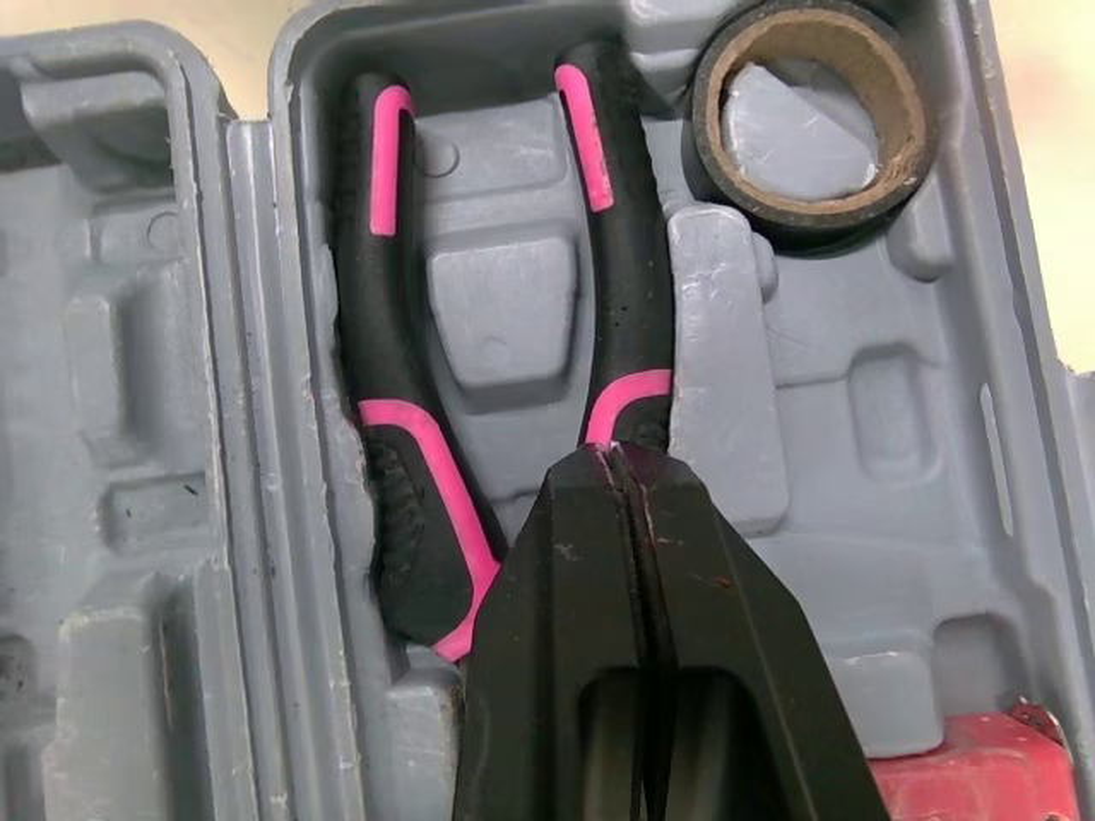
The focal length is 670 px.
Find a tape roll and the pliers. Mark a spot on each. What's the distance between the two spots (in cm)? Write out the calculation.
Tape roll: at (839, 35), depth: about 11.6 cm
Pliers: at (442, 546), depth: about 10.5 cm
Offset in the image plane: about 11.0 cm
Depth offset = 11.6 - 10.5 = 1.1 cm
Straight-line distance = sqrt(offset in the image plane^2 + depth offset^2) = sqrt(11.0^2 + 1.1^2) = 11.1 cm
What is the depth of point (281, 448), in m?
0.11
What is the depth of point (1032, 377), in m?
0.11
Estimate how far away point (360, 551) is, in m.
0.11
